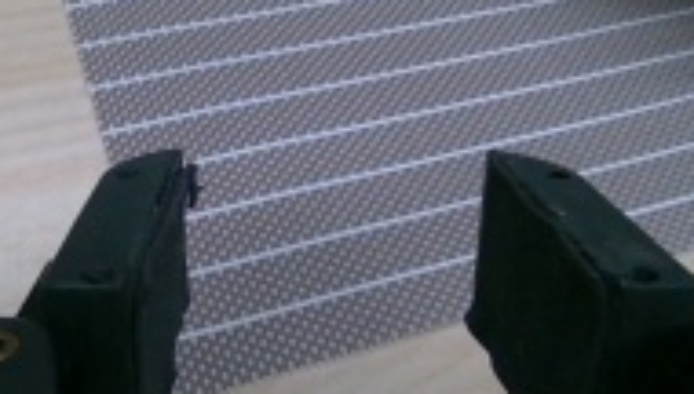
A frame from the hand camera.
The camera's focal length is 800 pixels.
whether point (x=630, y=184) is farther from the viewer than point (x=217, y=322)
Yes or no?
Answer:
yes
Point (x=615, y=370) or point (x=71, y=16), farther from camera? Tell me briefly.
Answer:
Checking point (x=615, y=370) against point (x=71, y=16), the farther from the camera turns out to be point (x=71, y=16).
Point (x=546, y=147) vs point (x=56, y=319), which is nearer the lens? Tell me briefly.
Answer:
Comparing how far point (x=546, y=147) and point (x=56, y=319) are from the camera, the nearer is point (x=56, y=319).
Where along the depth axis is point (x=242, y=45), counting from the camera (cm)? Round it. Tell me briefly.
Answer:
Measured from the camera, point (x=242, y=45) is 19 centimeters away.
